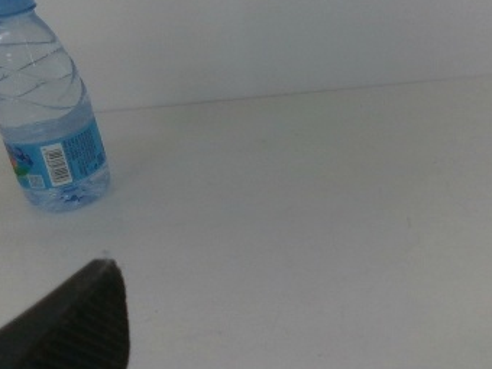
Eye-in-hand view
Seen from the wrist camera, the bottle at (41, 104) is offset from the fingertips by eighteen centimetres to the left.
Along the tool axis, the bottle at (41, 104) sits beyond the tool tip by thirty-four centimetres.
